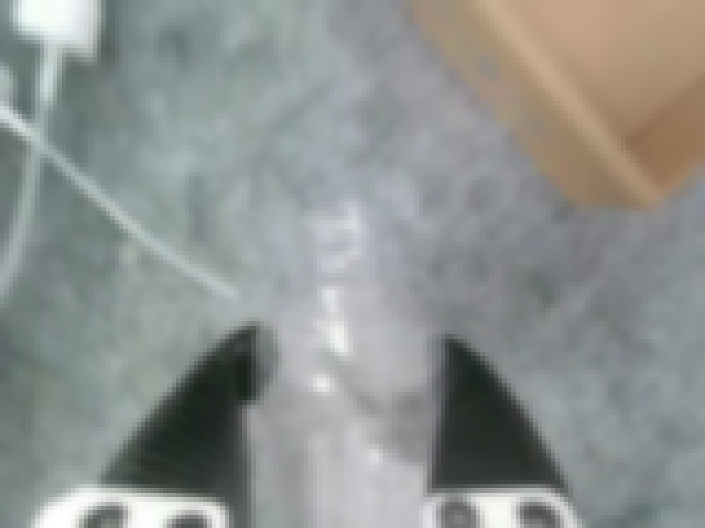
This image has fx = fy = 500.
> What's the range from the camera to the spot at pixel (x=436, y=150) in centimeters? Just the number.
19.6
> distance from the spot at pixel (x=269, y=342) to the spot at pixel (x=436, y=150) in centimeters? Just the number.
11.1
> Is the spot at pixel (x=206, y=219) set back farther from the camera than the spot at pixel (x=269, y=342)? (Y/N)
Y
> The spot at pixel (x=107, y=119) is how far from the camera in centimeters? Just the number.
18.4
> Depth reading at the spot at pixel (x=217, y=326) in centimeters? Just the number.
20.3
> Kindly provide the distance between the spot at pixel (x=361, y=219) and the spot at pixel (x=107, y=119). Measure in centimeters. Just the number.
10.2
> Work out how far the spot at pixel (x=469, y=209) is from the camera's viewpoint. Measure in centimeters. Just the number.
20.2
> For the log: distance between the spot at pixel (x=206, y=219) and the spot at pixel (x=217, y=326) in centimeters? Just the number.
4.4
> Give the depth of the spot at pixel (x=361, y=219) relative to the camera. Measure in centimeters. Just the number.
19.9
